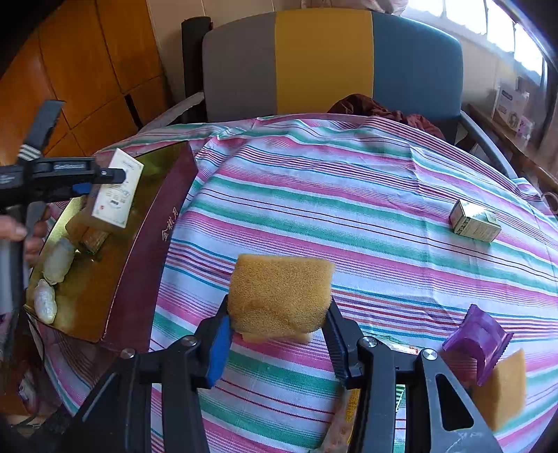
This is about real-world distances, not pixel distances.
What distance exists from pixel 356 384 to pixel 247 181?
24.6cm

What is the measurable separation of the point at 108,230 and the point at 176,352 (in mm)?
249

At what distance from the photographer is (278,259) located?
0.111 m

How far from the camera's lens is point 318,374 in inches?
5.19

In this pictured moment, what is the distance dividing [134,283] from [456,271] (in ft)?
0.977

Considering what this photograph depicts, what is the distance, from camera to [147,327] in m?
0.148

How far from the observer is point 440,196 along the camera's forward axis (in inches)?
8.74

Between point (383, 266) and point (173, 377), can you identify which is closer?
point (173, 377)

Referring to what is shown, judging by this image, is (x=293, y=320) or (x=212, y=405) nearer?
(x=293, y=320)

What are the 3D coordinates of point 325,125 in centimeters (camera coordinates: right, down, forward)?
(8.4, -20.9, 33.2)

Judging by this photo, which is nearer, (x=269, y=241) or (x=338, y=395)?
(x=338, y=395)

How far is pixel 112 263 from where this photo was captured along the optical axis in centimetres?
21.1

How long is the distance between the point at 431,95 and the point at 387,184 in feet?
2.197

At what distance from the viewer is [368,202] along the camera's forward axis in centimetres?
22.5

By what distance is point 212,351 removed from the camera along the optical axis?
0.240ft

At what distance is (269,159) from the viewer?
28.5 centimetres

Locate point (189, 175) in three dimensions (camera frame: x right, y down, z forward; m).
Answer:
(-0.114, -0.089, 0.251)
